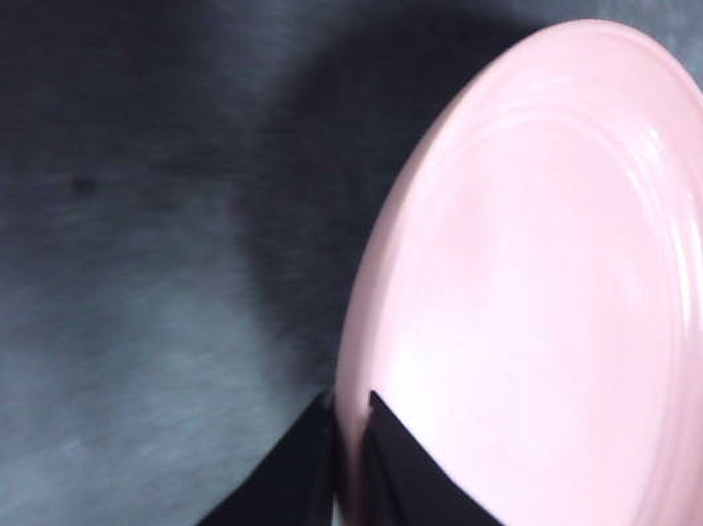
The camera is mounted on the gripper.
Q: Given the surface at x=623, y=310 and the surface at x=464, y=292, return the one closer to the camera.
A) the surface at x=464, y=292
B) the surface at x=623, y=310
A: A)
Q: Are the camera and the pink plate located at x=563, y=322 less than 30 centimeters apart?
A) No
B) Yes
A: B)
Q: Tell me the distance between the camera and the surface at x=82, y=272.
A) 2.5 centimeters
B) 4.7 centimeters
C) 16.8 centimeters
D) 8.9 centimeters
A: C)
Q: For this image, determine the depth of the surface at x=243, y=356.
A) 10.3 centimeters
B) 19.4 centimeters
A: B)
